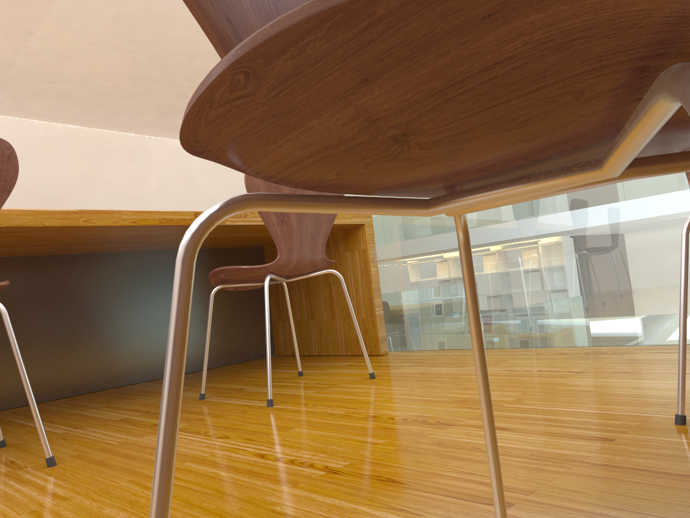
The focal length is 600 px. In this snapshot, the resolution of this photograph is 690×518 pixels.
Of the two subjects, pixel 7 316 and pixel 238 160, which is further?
pixel 7 316

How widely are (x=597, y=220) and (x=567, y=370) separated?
0.62 meters

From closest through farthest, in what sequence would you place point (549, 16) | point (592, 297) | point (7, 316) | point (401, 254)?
1. point (549, 16)
2. point (7, 316)
3. point (592, 297)
4. point (401, 254)

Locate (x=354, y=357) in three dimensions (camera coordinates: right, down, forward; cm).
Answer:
(4, 42, 255)

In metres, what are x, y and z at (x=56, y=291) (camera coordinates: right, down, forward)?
(-1.13, 0.13, 2.33)

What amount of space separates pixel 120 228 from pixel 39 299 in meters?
0.70

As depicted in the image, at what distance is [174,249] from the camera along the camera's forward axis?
8.75 feet

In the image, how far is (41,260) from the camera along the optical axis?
2.31m

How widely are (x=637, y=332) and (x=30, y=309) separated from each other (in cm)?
217

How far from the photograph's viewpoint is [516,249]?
2.22 meters

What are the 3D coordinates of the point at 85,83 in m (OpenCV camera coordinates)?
(-2.96, -2.00, 6.82)

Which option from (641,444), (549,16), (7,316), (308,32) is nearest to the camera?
(549,16)

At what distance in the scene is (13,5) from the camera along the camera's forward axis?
514 cm

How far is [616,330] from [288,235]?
1139mm

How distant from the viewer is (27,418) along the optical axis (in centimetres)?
191

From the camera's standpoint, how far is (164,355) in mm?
2612

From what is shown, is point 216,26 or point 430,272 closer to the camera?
point 216,26

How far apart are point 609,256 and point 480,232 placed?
0.49 metres

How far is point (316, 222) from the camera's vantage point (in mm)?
1844

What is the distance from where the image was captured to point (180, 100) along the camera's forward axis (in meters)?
7.60

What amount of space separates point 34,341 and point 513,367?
5.72ft

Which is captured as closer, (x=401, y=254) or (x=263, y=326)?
(x=401, y=254)

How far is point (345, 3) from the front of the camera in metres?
0.21
